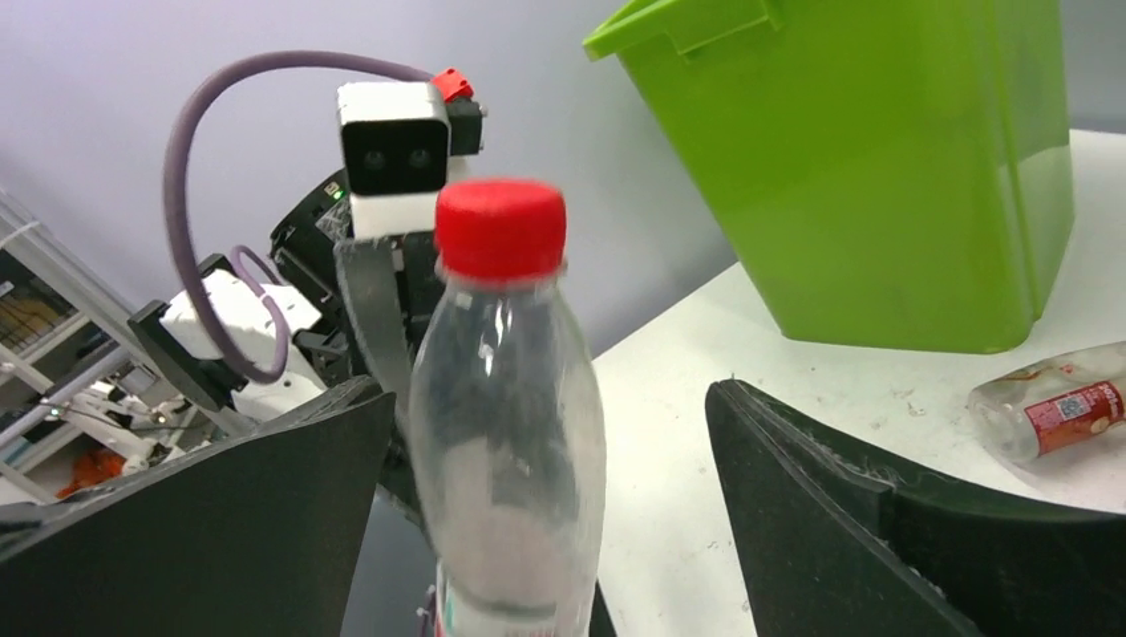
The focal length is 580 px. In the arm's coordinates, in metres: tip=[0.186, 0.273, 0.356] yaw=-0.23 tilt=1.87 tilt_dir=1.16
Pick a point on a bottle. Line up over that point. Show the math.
Bottle: at (1049, 405)
Spot straight below the gripper: below the image
Error right in the image ≈ 0.202 m
Error up in the image ≈ 0.176 m
Image right, in the arm's axes = (cos(yaw), sin(yaw)) = (cos(-0.23), sin(-0.23)) = (0.974, -0.228)
Image up, in the arm's axes = (-sin(yaw), cos(yaw)) = (0.228, 0.974)
Move = error right × image right + error up × image up = 0.202 × (0.974, -0.228) + 0.176 × (0.228, 0.974) = (0.237, 0.125) m
Target = tip + move = (0.186, 0.273) + (0.237, 0.125) = (0.423, 0.398) m
Length of the move = √(0.237² + 0.125²) = 0.268 m
Already lined up (within 0.02 m)? 0.268 ≥ 0.02, so no
